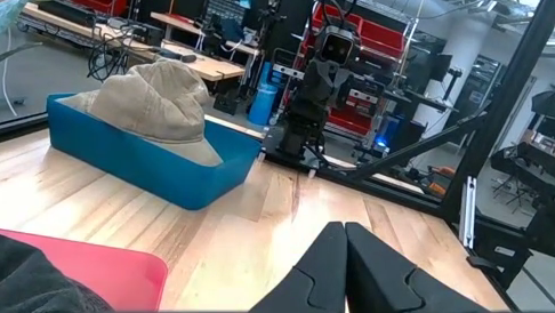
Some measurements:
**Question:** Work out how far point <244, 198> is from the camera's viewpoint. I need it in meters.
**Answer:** The camera is 0.57 meters from point <244, 198>.

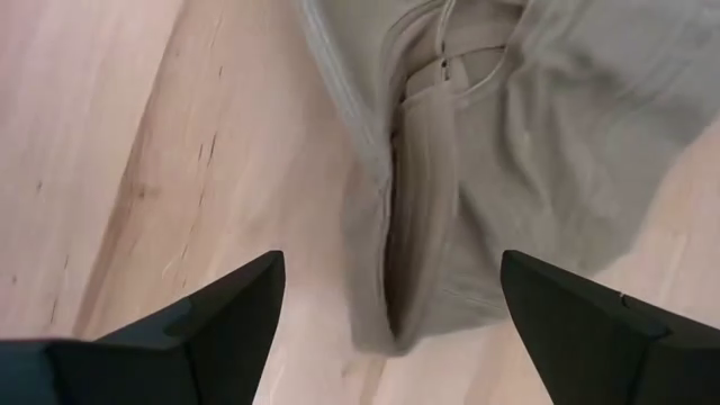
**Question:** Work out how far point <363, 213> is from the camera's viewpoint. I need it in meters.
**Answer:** The camera is 0.17 meters from point <363, 213>.

